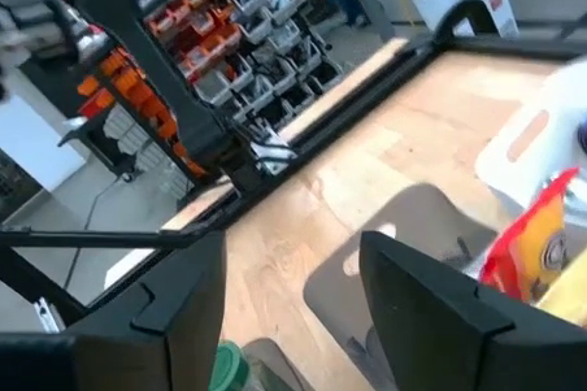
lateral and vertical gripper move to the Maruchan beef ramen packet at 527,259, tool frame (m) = 0.121 to the right, then 0.051 down
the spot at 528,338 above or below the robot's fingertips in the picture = below
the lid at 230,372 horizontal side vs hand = left
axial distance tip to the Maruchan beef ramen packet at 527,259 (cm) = 7.6
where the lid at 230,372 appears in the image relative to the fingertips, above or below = below
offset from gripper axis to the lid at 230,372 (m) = 0.025 to the left, then 0.163 down
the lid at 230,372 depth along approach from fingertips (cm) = 11.7
